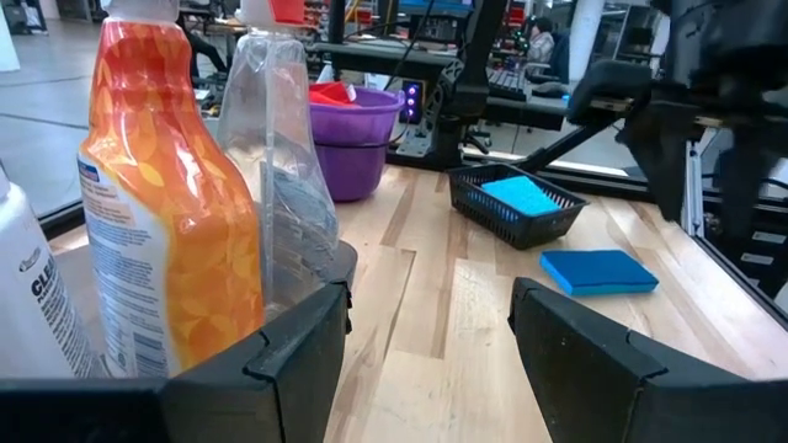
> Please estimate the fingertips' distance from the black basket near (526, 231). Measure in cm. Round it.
Around 38 cm
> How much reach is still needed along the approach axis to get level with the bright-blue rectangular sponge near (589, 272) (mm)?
Around 287 mm
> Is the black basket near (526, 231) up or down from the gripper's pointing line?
Down
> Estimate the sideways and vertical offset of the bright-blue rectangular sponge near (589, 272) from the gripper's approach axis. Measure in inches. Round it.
8 in right, then 5 in down
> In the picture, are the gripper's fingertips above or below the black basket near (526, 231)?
Below
